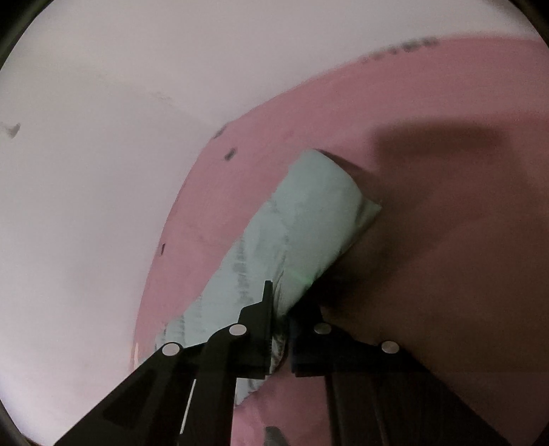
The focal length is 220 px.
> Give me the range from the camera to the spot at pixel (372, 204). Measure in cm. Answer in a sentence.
From where the picture was taken, the spot at pixel (372, 204) is about 12.8 cm away.
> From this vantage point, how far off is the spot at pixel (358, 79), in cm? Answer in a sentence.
Seen from the camera, the spot at pixel (358, 79) lies at a depth of 19.6 cm.
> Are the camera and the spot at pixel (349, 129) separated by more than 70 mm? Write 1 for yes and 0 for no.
1
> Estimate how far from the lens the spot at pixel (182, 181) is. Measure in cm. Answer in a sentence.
The distance between the lens and the spot at pixel (182, 181) is 66.2 cm.
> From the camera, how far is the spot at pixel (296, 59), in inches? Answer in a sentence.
From the viewpoint of this photo, the spot at pixel (296, 59) is 10.6 in away.
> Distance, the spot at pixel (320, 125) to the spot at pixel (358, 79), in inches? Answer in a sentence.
The straight-line distance between the spot at pixel (320, 125) and the spot at pixel (358, 79) is 3.1 in.
